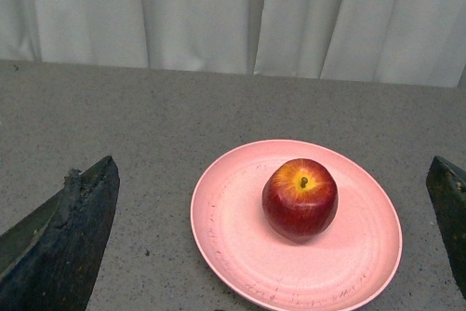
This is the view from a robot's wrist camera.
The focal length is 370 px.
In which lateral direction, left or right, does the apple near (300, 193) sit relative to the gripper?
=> For the apple near (300, 193), it's right.
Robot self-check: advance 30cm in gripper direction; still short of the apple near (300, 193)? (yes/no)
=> no
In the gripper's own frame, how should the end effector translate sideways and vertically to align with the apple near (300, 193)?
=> Go 5.6cm to the right and 19.8cm down.
